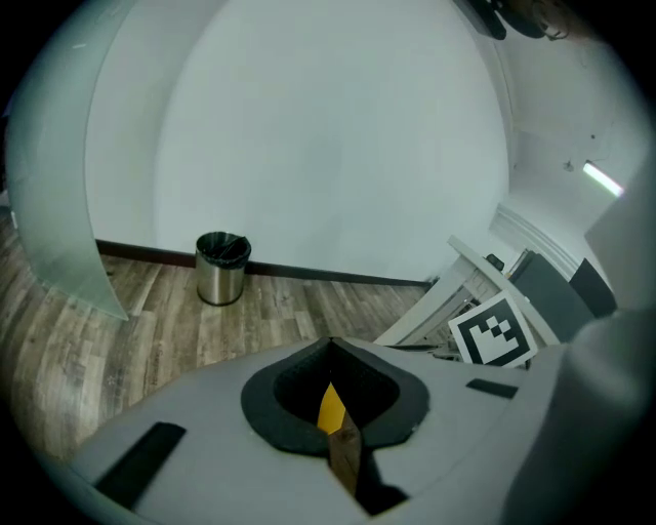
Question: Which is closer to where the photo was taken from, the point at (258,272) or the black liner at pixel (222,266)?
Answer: Looks like the black liner at pixel (222,266).

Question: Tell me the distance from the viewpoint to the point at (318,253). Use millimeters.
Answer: The depth is 1082 mm.

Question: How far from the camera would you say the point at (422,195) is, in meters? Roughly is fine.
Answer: 1.11 m.

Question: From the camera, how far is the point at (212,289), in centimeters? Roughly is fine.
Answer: The depth is 61 cm.

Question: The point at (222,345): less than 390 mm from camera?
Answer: No.

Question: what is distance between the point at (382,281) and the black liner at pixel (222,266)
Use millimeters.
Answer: They're about 1513 mm apart.

